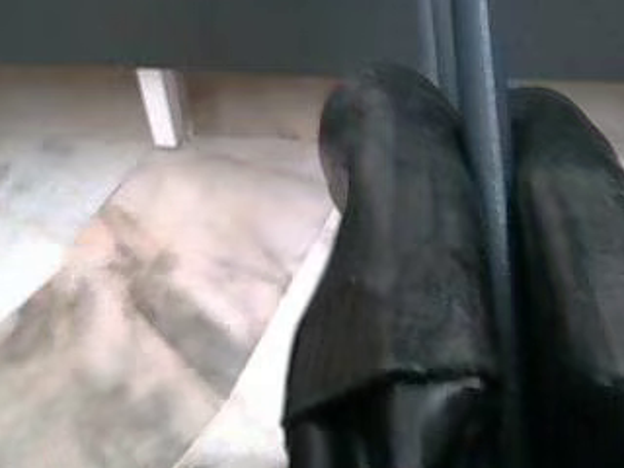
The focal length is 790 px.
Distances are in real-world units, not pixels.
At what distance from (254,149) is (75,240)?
29.2cm

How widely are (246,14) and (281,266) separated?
13.25 inches

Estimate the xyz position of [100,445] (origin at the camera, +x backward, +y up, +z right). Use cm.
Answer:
(-90.4, -22.9, -23.1)

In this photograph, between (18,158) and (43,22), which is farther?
(18,158)

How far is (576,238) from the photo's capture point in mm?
63

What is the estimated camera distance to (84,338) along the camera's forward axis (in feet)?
3.27

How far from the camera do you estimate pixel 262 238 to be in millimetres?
1082

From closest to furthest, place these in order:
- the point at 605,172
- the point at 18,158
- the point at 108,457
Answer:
the point at 605,172 < the point at 108,457 < the point at 18,158

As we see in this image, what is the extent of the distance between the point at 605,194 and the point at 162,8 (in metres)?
0.90

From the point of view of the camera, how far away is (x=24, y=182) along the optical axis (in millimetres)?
1191

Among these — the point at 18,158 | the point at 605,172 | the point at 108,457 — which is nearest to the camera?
the point at 605,172

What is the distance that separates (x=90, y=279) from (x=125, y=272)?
0.151 ft

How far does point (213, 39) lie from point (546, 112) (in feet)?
2.91

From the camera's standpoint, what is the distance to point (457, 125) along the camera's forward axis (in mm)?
77

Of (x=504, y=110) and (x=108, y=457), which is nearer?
(x=504, y=110)

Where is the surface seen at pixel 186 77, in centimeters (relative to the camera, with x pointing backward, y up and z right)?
(-131.9, 26.7, -21.3)

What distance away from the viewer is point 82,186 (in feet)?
3.84

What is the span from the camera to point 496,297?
2.64 inches

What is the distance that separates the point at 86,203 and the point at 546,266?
1137 mm

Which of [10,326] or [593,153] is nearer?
[593,153]

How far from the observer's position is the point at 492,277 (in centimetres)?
6.7

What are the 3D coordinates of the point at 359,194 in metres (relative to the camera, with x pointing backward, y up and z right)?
(-0.069, 0.004, 0.004)

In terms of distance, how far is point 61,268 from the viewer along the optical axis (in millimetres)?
1075
